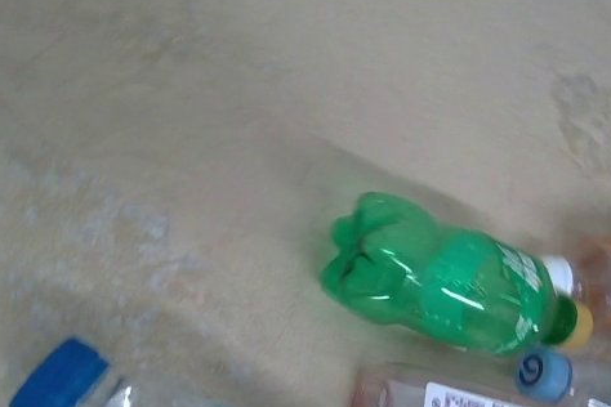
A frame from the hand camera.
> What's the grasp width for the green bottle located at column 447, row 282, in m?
Roughly 0.058 m.
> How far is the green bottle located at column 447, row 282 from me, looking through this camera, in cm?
It's roughly 23.4 cm from the lens.
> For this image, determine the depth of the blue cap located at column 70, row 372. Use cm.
17.3 cm, roughly.
